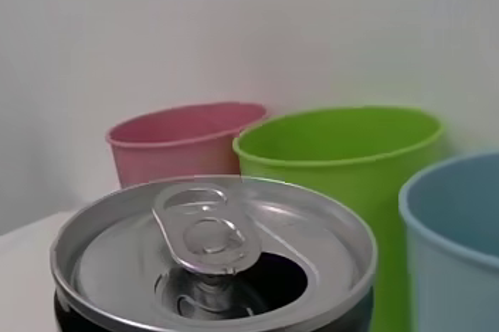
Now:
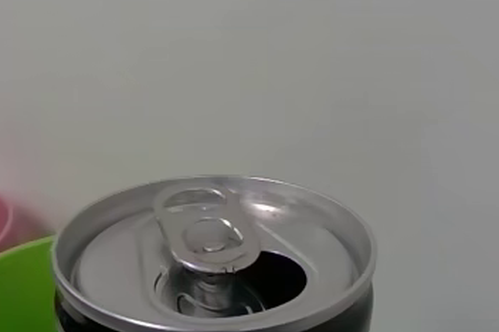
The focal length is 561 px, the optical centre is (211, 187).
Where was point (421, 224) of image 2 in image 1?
out of view
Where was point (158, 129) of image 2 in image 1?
[410, 11]
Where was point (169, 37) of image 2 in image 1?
out of view
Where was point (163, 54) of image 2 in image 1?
out of view
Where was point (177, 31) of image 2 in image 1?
out of view
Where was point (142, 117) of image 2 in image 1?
[397, 4]
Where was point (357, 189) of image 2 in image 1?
out of view
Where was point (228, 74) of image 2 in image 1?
out of view
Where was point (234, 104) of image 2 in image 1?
out of view
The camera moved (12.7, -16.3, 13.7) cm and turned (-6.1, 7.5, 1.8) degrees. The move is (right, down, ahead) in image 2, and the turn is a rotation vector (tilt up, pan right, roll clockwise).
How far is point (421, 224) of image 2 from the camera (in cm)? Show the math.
Same point in image 1: out of view, so can't triangulate
Estimated depth: about 23.0 cm
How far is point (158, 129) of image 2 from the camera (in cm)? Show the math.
Same point in image 1: (410, 11)
Lens distortion: small
Corrected for the turn = (410, 11) rotated by (6.1, -7.5, -1.8) degrees = (330, -54)
Disparity in y = -54 - 129 = -183 px
Pixels from centre = -54 - 187 = -241 px
Depth = (focal length * move down - pixels from centre * move ahead) / disparity = (561 * (-16.3) - (-241) * 13.7) / (-183) = (-9144.3 - (-3301.7)) / (-183) = -5842.6 / (-183) = 31.9 cm
